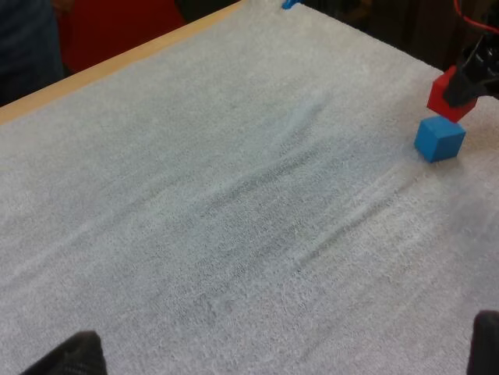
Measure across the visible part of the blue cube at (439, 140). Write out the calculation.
Real span ~ 5.3 cm
Opposite edges: (417, 133), (460, 147)
Apparent span = sqrt((460 - 417)**2 + (147 - 133)**2) = 45 px
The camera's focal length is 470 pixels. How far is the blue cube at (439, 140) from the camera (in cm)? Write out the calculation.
Distance from the camera = focal length * real span / apparent span = 470 * 5.3 / 45 = 55.4 cm
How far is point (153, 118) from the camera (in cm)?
66.3
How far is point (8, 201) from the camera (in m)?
0.559
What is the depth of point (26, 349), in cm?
43.5
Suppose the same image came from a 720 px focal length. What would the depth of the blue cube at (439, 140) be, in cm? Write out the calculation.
Distance from the camera = focal length * real span / apparent span = 720 * 5.3 / 45 = 84.8 cm
